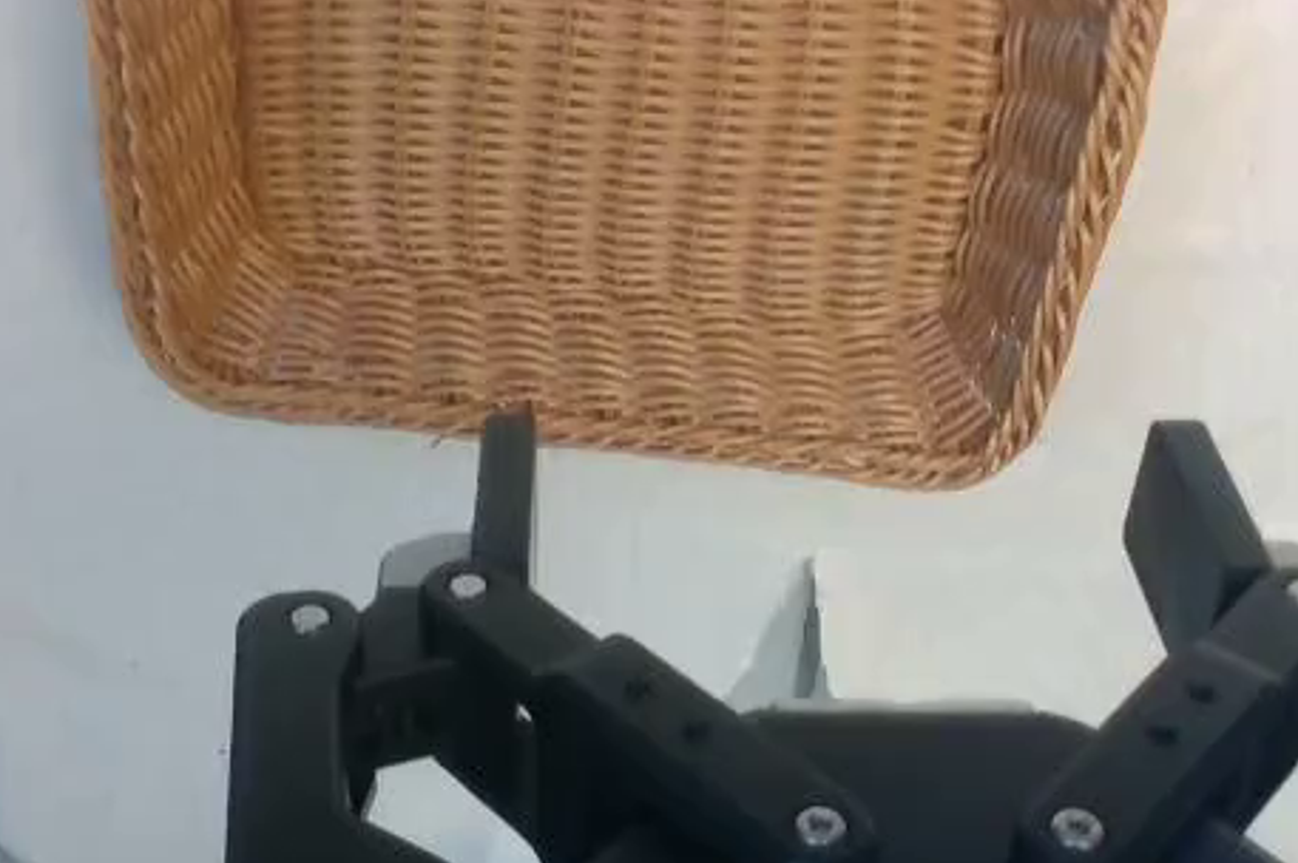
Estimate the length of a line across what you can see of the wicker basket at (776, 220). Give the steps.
Actual size ~ 29.8 cm
Edge pixels: (115, 229), (1106, 229)
Size in pixels = 1106 - 115 = 991 px
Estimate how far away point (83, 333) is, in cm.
63.0
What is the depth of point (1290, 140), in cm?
56.1
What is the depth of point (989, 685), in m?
0.736
